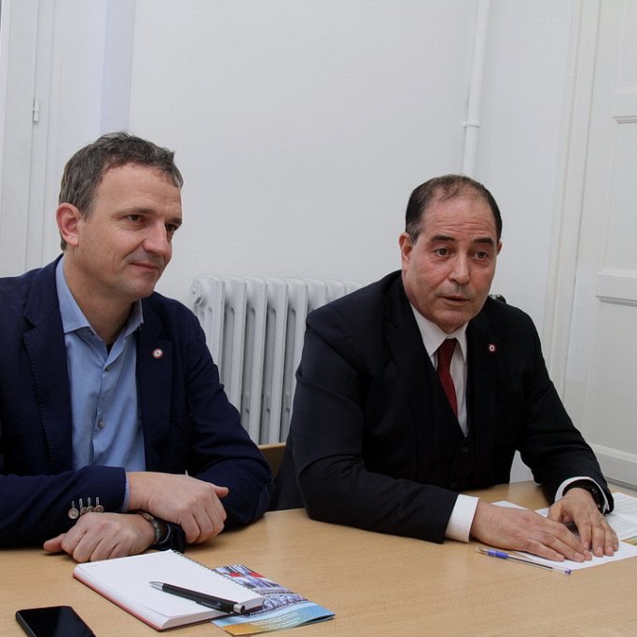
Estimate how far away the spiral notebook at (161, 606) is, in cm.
135.8
